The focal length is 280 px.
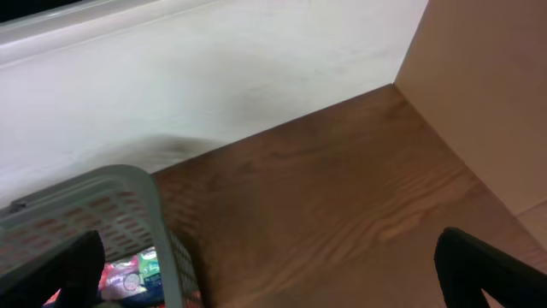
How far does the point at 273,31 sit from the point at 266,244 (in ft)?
1.34

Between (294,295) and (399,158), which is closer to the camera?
(294,295)

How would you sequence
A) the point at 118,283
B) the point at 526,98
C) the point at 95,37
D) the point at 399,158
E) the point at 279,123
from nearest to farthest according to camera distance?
the point at 118,283, the point at 95,37, the point at 526,98, the point at 399,158, the point at 279,123

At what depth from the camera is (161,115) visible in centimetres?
54.1

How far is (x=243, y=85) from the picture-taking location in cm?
56.1

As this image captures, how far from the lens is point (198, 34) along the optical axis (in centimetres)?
43.8

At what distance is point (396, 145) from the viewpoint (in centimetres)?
66.3

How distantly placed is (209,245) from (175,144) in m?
0.23

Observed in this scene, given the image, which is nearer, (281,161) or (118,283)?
(118,283)

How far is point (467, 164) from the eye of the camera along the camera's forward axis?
0.62m

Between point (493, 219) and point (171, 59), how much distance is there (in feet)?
2.26

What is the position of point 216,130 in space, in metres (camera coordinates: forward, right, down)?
(0.643, -0.126, -0.052)

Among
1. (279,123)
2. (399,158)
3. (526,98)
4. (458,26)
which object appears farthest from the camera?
(279,123)

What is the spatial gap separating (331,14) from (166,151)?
44.8 cm

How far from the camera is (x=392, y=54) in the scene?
2.171 ft

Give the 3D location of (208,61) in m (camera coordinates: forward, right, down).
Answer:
(0.484, -0.110, -0.160)

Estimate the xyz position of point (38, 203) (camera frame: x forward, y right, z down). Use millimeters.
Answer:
(349, -295, 64)

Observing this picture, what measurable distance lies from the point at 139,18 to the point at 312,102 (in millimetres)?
428

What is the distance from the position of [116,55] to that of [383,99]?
0.62 m

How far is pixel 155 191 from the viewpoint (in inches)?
13.49

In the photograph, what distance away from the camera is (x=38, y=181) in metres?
0.55

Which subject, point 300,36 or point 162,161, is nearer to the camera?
point 300,36

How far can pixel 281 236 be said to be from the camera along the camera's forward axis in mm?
574
